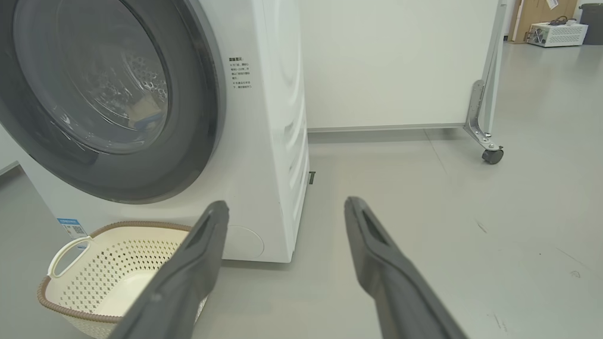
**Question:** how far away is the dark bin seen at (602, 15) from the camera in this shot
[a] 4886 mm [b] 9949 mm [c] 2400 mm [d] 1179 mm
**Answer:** c

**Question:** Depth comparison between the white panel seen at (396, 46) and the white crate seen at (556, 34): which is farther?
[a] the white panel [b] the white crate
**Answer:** b

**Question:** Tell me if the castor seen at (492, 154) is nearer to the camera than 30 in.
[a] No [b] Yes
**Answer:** a

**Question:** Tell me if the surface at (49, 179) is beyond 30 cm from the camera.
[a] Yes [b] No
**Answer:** a

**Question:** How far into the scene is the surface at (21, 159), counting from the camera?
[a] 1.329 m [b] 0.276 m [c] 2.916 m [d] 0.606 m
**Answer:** d

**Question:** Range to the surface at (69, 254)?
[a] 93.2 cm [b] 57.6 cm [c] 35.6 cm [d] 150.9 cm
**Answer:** b

